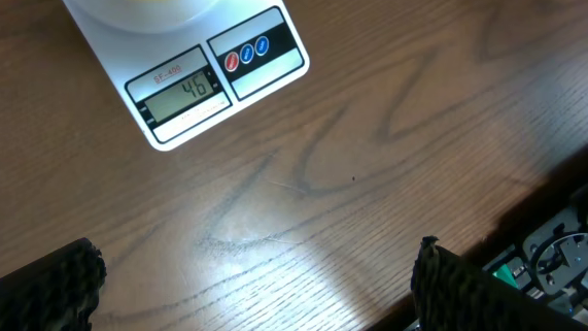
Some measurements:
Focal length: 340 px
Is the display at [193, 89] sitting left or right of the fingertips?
left
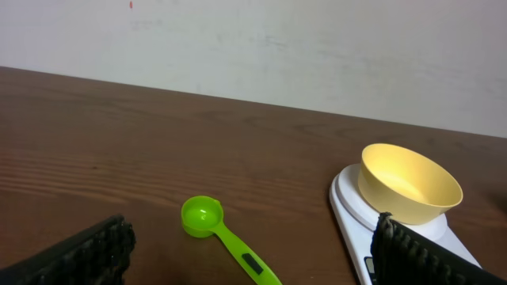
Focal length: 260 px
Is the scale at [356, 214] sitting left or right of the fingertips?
right
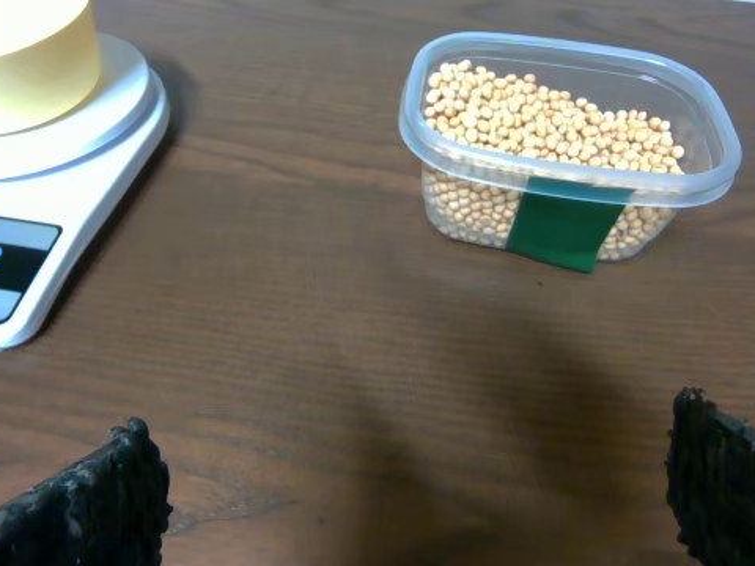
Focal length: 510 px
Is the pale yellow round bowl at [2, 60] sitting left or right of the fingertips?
left
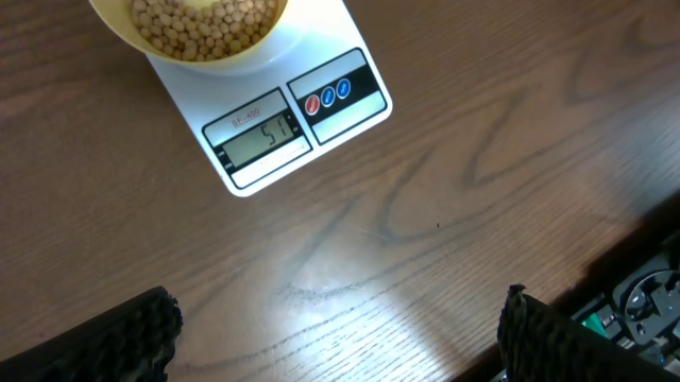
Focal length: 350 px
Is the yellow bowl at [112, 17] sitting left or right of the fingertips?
left
